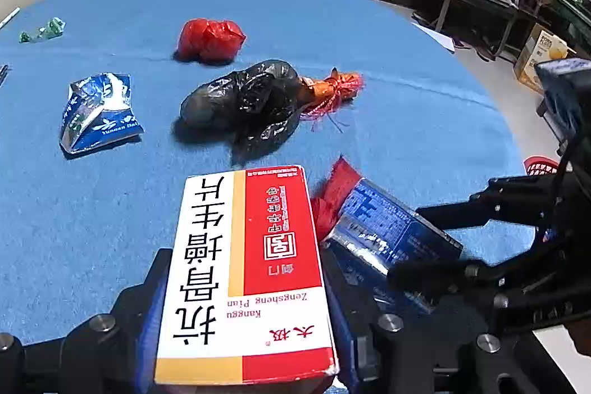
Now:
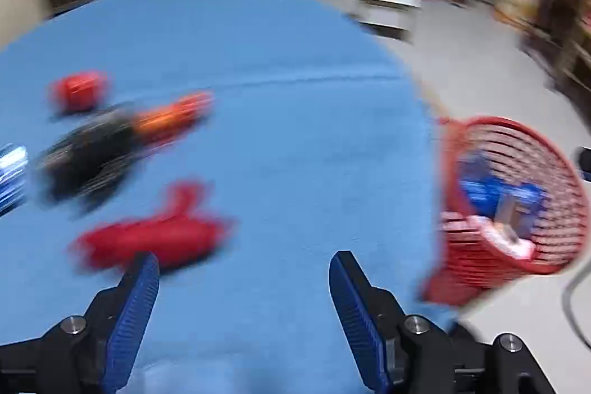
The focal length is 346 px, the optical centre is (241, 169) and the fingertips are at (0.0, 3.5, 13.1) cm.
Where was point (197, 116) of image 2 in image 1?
[352, 95]
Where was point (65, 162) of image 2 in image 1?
[224, 101]
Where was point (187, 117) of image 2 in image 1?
[344, 93]
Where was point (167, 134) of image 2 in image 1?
[324, 104]
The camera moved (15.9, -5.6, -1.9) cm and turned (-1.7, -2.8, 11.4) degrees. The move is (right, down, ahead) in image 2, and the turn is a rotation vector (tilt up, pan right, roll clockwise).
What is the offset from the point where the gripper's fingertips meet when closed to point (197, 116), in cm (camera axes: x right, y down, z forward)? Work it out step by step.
In image 1: (352, 95)
Lens distortion: small
Corrected for the turn = (352, 95) rotated by (1.7, 2.8, -11.4) degrees = (353, 60)
Shift in x = 353 - 197 = 156 px
Pixels from centre = 353 - 241 = 112 px
Depth = (focal length * move right - pixels from centre * move ahead) / shift = (346 * 15.9 - 112 * (-1.9)) / 156 = (5501.4 - (-212.8)) / 156 = 5714.2 / 156 = 36.6 cm
Right of the camera: about -4.7 cm
Down from the camera: about -5.8 cm
From the fingertips = (right, down, depth) - fingertips = (-4.7, -5.8, 36.6) - (0.0, 3.5, 13.1) = (-4.7, -9.3, 23.5) cm
Is that point where the fingertips would close? no
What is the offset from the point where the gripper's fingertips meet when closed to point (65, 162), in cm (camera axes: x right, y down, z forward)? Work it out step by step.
In image 1: (224, 101)
Lens distortion: too large to triangulate
Estimated depth: about 29.8 cm
Right of the camera: about -16.7 cm
Down from the camera: about -0.7 cm
From the fingertips = (right, down, depth) - fingertips = (-16.7, -0.7, 29.8) - (0.0, 3.5, 13.1) = (-16.7, -4.2, 16.7) cm
Is that point where the fingertips would close? no
